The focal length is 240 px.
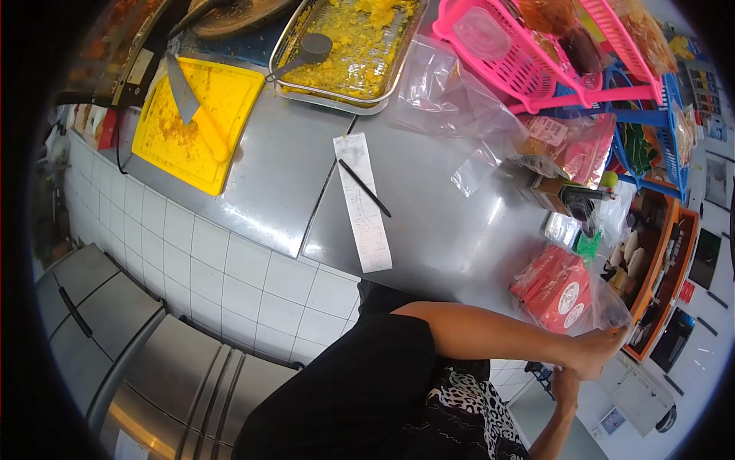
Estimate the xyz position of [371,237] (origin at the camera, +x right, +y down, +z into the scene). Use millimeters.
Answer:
(-39, 16, 422)

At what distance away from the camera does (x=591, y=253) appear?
22.28 inches

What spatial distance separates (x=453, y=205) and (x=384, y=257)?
0.560ft

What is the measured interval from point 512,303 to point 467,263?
8.37 inches

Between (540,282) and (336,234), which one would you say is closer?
(336,234)

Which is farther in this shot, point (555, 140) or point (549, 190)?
point (549, 190)

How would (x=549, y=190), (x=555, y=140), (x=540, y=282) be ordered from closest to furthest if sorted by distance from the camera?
(x=555, y=140) < (x=549, y=190) < (x=540, y=282)

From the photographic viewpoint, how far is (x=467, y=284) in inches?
20.53

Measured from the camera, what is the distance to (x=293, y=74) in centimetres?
30.8

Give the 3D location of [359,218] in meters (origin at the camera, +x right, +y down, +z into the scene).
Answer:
(-0.062, -0.017, 0.419)

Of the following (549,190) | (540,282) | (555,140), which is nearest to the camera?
(555,140)

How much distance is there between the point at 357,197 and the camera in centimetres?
41.1

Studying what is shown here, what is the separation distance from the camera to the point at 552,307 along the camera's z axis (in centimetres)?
42.0

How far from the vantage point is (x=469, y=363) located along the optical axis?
1.073ft

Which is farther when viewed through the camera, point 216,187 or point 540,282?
point 540,282

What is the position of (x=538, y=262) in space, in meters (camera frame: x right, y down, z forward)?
(0.372, 0.089, 0.518)

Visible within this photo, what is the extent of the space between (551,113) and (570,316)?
20.49 inches

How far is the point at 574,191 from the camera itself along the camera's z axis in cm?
36.0

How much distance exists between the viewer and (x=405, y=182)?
1.384 ft

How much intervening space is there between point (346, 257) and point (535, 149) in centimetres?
40.8

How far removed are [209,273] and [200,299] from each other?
31.9 cm

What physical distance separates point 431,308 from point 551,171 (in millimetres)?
307

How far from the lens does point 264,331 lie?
4.824ft
